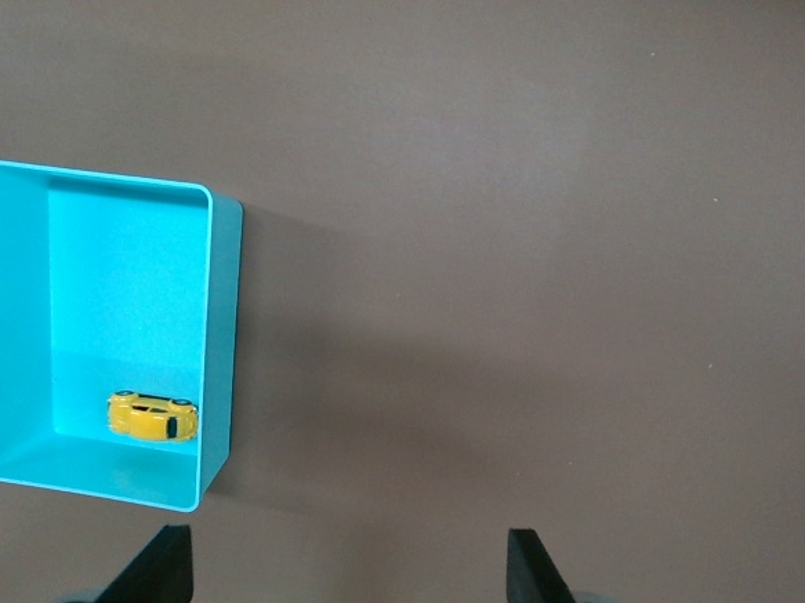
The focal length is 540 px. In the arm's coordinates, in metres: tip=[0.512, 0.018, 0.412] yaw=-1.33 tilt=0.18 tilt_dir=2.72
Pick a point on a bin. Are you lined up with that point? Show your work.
Bin: pixel (224, 347)
Spot straight below the gripper: (419, 304)
Offset right in the image ≈ -0.204 m
Offset up in the image ≈ -0.037 m
Image right, in the arm's axes = (cos(yaw), sin(yaw)) = (cos(-1.33), sin(-1.33)) = (0.238, -0.971)
Image up, in the arm's axes = (-sin(yaw), cos(yaw)) = (0.971, 0.238)
Move = offset right × image right + offset up × image up = -0.204 × (0.238, -0.971) + (-0.037) × (0.971, 0.238) = (-0.084, 0.189) m
New position = tip + move = (0.512, 0.018) + (-0.084, 0.189) = (0.428, 0.207) m
Length of the move = √((-0.084)² + 0.189²) = 0.207 m
Lined up (within 0.02 m)? 0.207 ≥ 0.02, so no
